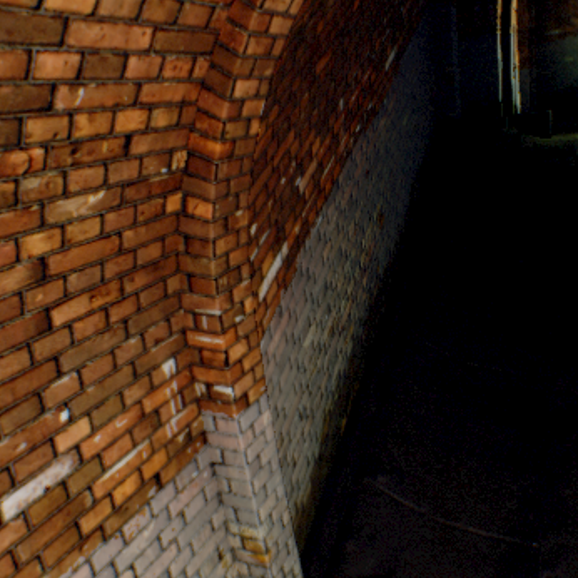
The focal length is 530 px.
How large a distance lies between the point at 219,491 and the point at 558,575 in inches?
95.3

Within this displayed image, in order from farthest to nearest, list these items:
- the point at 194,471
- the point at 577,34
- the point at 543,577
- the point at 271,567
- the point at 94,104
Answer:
the point at 577,34, the point at 543,577, the point at 271,567, the point at 194,471, the point at 94,104

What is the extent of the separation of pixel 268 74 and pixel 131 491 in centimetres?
181

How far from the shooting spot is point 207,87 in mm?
2079

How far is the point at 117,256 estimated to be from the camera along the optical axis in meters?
2.14

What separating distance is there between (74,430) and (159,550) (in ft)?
2.65

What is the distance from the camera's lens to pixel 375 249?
15.3 feet

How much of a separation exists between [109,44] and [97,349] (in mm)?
1094

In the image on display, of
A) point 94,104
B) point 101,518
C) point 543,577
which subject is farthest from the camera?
point 543,577

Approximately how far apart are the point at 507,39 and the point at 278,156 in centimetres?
907

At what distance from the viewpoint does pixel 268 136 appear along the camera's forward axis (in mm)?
3014

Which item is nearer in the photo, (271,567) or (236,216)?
(236,216)

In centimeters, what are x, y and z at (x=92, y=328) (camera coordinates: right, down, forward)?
(-69, 14, 214)

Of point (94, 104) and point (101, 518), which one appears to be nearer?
point (94, 104)

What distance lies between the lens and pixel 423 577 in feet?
11.9

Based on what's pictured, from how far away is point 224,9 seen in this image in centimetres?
189

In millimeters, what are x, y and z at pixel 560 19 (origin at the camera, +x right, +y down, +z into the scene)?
(7200, -7171, 12946)

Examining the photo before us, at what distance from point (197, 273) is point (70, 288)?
1.83ft

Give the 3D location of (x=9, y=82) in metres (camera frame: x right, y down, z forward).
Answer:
(-0.68, -0.52, 1.47)

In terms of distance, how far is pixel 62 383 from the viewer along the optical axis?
6.79 feet

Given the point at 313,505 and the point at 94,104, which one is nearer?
the point at 94,104

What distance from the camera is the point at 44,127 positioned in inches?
64.5

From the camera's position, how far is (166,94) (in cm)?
196
